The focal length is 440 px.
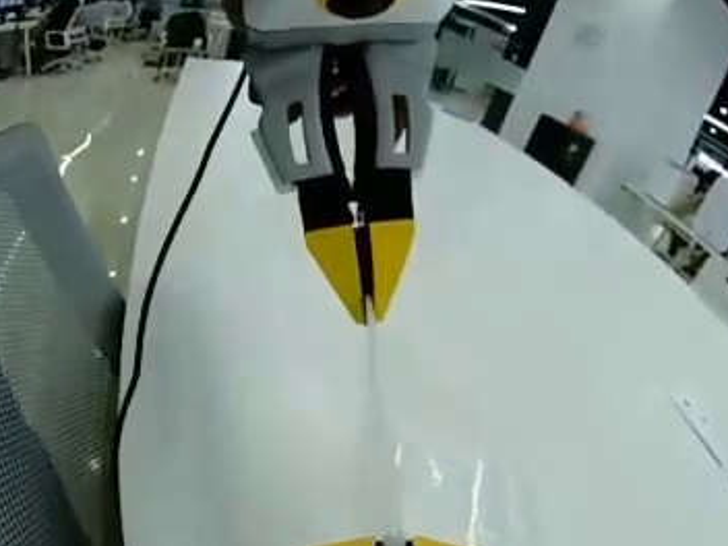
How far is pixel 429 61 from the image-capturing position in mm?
190

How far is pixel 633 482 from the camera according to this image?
284 mm

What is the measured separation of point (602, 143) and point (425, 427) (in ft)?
8.16

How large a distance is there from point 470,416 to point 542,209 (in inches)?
23.45

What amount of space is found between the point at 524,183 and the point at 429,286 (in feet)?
1.94

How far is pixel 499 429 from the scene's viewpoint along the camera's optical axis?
30.3cm

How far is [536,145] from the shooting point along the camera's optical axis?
2.25 metres

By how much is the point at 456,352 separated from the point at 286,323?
0.14 metres

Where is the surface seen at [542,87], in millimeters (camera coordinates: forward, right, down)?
(2224, 1005, -1099)

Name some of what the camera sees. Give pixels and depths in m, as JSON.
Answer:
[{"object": "bag", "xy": [381, 439], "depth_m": 0.269}, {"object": "desk", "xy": [598, 480], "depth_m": 0.279}]

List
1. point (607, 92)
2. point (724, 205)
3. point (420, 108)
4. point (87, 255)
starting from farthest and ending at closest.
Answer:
point (607, 92), point (724, 205), point (87, 255), point (420, 108)

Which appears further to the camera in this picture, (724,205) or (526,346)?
(724,205)

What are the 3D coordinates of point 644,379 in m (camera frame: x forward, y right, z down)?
(0.417, 0.321, 0.115)

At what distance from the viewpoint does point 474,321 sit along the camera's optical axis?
16.15 inches

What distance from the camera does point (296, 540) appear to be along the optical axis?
197mm

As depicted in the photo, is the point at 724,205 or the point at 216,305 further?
the point at 724,205

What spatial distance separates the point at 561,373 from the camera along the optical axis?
38.2cm

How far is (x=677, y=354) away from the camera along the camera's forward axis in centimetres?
49.5
